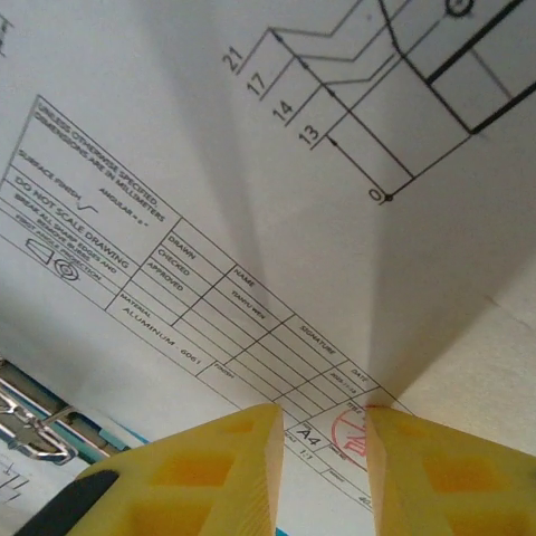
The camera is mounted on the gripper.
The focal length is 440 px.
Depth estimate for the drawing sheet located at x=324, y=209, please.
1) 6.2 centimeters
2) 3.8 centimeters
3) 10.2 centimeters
1)

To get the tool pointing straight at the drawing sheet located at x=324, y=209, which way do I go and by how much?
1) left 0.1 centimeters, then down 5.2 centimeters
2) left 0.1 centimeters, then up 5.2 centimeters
2)

